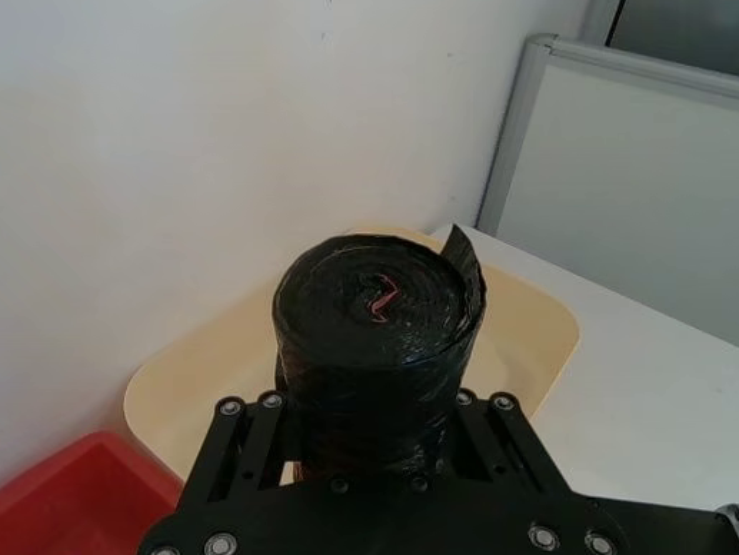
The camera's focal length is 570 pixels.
Which is nearer to us in this shot, the spot at (432, 77) or the spot at (96, 53)?
Answer:
The spot at (96, 53).
Which is nearer to us in this shot, the spot at (696, 449) or the spot at (543, 156)?
Answer:
The spot at (696, 449).
Which is nearer to us in this shot, the spot at (458, 90) or the spot at (532, 388)?
Answer:
The spot at (532, 388).
need distance the spot at (623, 354) to the spot at (696, 449)
Answer:
123 mm.
Would you say the spot at (623, 354) sits under 350 mm away from the camera? Yes or no?
Answer:
No.
Give an estimate of the distance between the spot at (543, 156) and the spot at (96, 53).
Answer:
651 mm.
Estimate the distance that separates the spot at (432, 77) and the spot at (458, 90).
Answer:
74 mm.
